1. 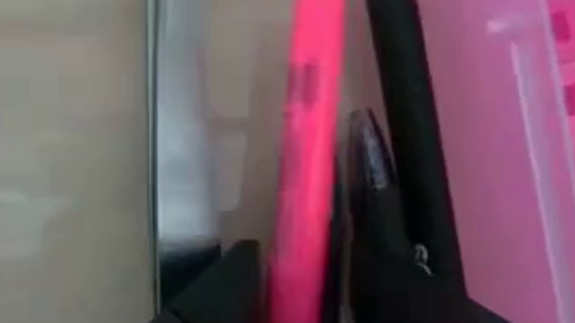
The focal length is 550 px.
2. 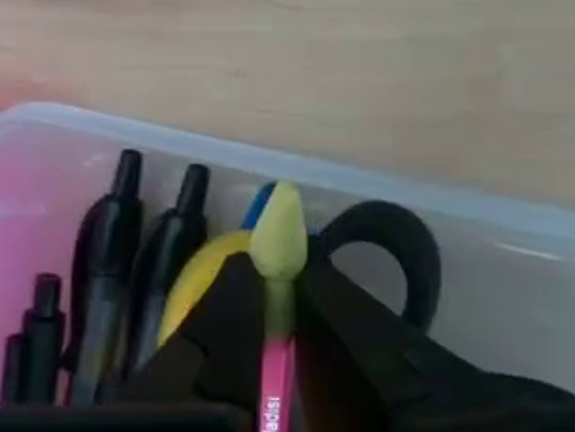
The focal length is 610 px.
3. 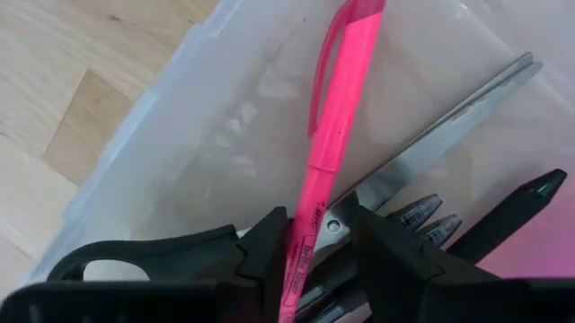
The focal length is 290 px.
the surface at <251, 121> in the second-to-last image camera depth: 14.3 cm
